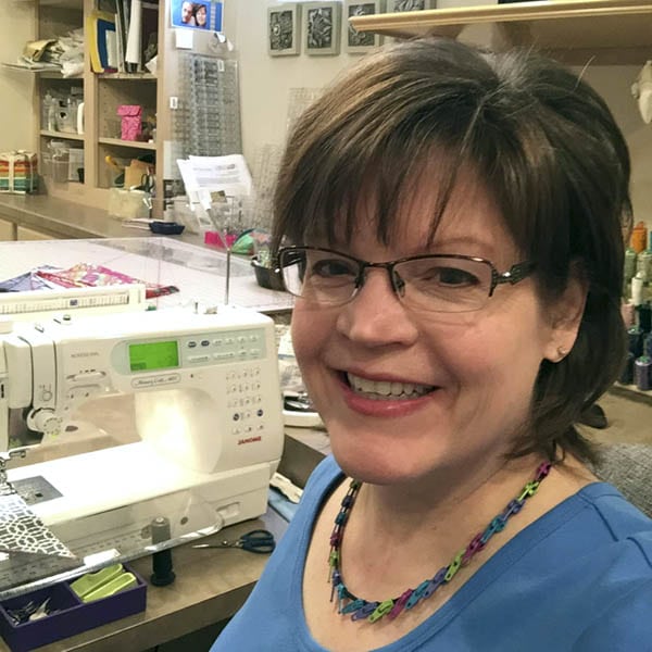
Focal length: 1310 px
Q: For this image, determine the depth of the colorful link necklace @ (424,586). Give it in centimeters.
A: 72.4
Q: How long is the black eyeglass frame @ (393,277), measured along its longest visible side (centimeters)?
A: 13.1
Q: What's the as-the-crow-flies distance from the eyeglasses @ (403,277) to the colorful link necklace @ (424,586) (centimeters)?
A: 17.5
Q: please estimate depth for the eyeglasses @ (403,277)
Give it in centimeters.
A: 67.9
